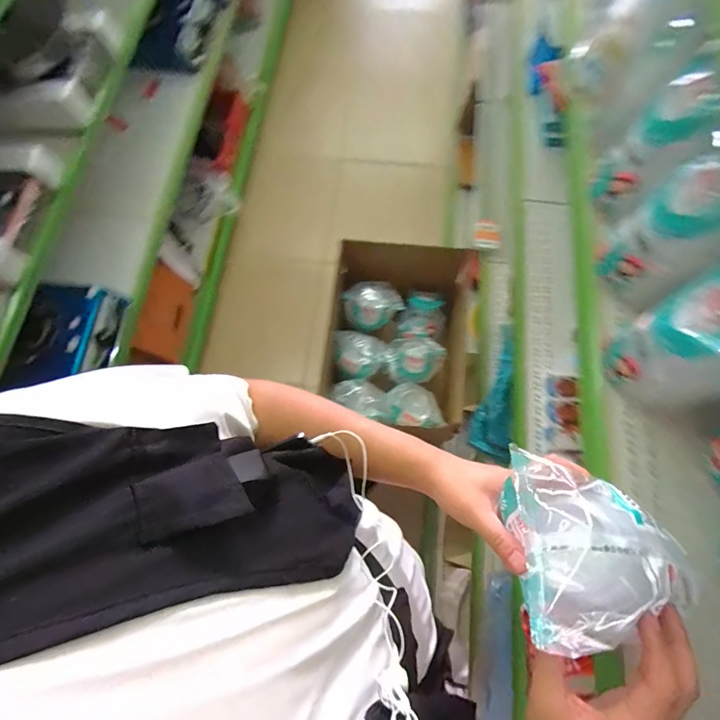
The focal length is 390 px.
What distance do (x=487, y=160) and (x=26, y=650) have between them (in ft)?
5.792

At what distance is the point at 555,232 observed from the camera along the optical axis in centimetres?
96.6

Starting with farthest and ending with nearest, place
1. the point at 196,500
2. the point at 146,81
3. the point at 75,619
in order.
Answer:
the point at 146,81
the point at 196,500
the point at 75,619

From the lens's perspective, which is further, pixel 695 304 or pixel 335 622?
pixel 695 304

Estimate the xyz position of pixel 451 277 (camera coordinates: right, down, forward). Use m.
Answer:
(0.249, -0.224, 1.053)

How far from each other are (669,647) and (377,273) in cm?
85.7

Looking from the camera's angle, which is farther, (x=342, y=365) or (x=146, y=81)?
(x=146, y=81)

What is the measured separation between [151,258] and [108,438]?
141.9 cm

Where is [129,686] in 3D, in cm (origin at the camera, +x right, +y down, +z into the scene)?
(-9.8, 13.9, 16.4)

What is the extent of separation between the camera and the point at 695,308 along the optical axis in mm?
394

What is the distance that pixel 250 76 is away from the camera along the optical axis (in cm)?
235.3

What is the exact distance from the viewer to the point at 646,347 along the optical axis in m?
0.458

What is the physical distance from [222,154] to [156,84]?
37.0 cm

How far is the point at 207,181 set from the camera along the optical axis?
1.919 meters

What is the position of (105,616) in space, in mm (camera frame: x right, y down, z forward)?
(-115, 116, 175)

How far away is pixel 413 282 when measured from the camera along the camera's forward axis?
3.434ft

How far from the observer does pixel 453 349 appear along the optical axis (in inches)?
37.43

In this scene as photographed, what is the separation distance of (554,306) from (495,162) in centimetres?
89.2

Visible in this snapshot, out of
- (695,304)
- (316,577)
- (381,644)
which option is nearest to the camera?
(316,577)

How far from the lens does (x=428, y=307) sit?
1.055m

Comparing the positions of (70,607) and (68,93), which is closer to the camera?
(70,607)

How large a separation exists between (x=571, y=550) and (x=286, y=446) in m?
0.257

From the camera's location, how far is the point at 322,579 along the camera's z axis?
0.919 feet
